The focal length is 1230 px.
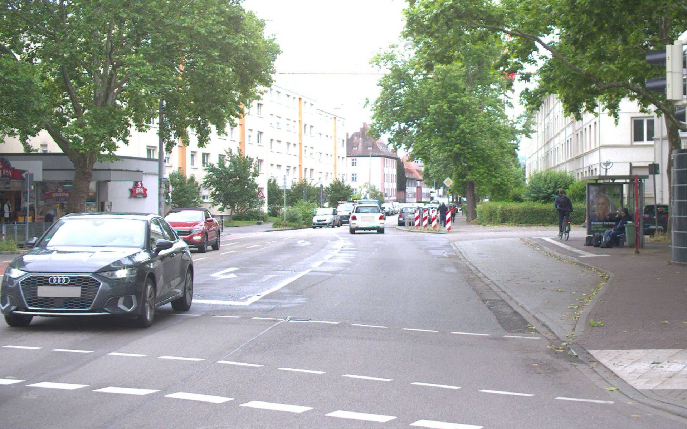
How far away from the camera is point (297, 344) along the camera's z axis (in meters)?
14.2

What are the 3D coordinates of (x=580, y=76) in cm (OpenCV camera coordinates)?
(753, -419, 3860)

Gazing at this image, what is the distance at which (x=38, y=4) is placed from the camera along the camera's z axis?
59671 millimetres

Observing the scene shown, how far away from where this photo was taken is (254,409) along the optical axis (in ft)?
31.2

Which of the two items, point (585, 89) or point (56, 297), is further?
point (585, 89)

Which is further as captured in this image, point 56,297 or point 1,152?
point 56,297

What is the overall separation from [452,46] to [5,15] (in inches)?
1303

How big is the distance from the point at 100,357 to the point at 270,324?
418 cm

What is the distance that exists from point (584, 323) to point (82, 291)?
23.3 feet

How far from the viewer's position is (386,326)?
1676 centimetres

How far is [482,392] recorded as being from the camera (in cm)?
1090

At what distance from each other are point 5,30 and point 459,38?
2806cm

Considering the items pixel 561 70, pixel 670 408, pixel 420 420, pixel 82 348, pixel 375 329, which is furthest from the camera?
pixel 561 70

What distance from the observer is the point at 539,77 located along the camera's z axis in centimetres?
4152

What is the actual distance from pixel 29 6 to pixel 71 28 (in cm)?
336

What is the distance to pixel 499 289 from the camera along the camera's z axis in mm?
25471

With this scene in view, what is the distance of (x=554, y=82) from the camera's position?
44734 mm

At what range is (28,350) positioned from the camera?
13.3 metres

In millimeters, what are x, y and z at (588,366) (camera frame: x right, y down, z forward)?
(2648, 1660, 13118)

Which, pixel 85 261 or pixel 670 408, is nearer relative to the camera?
pixel 670 408

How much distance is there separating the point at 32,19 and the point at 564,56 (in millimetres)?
27941

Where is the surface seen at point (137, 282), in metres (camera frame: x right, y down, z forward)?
(-2.47, 0.88, 14.91)

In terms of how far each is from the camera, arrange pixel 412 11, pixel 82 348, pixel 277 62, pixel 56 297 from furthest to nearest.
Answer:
pixel 277 62
pixel 412 11
pixel 56 297
pixel 82 348
